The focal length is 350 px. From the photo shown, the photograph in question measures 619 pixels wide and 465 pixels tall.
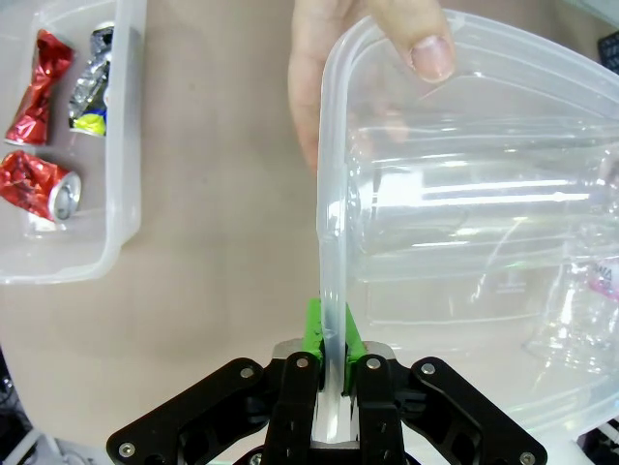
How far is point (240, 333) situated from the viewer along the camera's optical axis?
34.5 centimetres

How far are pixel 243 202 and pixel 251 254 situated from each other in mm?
50

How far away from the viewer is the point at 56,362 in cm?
33.8

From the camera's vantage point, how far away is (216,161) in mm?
318

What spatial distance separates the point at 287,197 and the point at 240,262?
7.7 cm

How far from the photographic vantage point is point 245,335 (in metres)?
0.346

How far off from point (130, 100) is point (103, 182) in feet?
0.291

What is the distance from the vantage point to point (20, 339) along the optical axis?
33.1 centimetres

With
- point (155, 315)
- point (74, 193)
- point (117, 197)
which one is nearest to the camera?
point (117, 197)

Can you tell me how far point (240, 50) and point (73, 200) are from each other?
8.71 inches

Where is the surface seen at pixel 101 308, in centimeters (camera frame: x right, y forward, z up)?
(-22.8, 33.1, -7.7)

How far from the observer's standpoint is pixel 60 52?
0.858ft

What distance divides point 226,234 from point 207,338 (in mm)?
111

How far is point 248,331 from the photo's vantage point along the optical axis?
345mm

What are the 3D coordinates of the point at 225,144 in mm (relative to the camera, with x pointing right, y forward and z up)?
(-79, 316, 87)

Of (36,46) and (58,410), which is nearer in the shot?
(36,46)

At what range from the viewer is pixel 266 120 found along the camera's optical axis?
315 mm

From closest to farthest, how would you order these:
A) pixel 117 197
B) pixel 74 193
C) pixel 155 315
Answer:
pixel 117 197 < pixel 74 193 < pixel 155 315

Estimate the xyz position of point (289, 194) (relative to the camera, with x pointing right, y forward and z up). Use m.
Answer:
(-0.019, 0.327, 0.041)

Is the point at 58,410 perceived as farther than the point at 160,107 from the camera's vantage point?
Yes

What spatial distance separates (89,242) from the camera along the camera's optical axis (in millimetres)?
320

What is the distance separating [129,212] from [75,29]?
23.2 centimetres

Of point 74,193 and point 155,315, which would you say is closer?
point 74,193
